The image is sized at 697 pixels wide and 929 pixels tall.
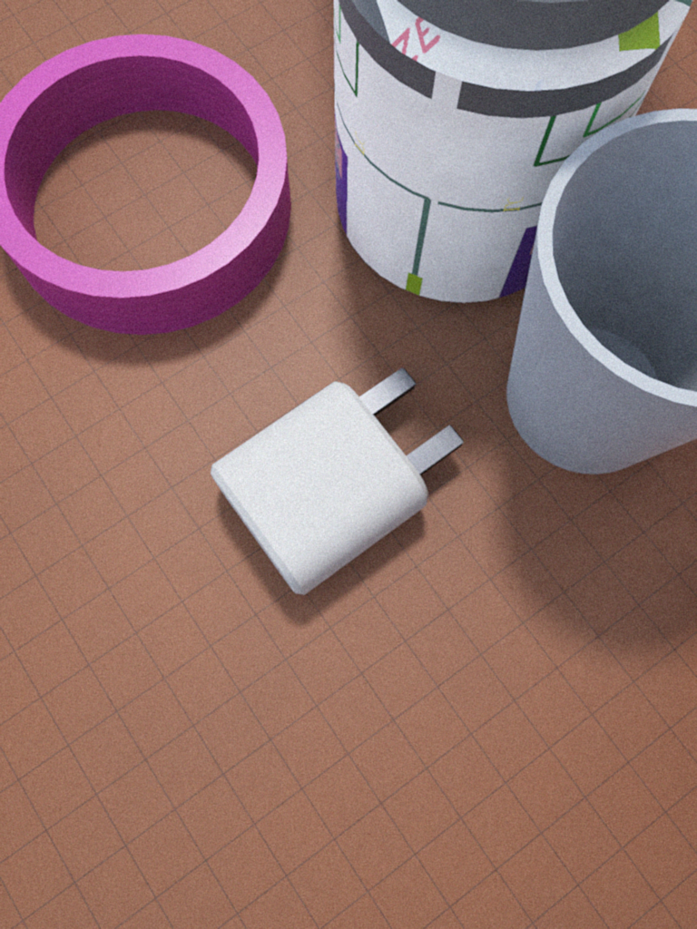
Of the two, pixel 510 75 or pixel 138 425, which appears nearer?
pixel 510 75

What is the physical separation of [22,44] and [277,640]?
0.225 meters

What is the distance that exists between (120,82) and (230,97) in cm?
3.9

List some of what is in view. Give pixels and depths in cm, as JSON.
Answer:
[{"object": "charger", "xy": [328, 480], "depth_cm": 21.0}, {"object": "cup", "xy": [617, 297], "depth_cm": 22.8}]

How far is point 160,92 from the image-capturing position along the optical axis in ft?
0.859

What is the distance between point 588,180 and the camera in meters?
0.177

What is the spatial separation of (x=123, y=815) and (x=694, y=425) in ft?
0.560

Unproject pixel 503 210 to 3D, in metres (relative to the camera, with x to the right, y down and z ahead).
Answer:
(0.039, -0.064, 0.198)

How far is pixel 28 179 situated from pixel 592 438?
0.192 meters

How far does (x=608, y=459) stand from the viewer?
210 millimetres

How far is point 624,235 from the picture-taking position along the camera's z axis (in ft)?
0.672

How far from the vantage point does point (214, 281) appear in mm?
230

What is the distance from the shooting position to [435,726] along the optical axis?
214 millimetres

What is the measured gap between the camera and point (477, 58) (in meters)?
0.157

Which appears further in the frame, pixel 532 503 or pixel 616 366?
pixel 532 503

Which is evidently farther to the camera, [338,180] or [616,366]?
[338,180]

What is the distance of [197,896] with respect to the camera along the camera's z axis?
0.663ft

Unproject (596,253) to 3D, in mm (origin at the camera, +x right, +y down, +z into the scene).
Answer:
(66, -56, 210)
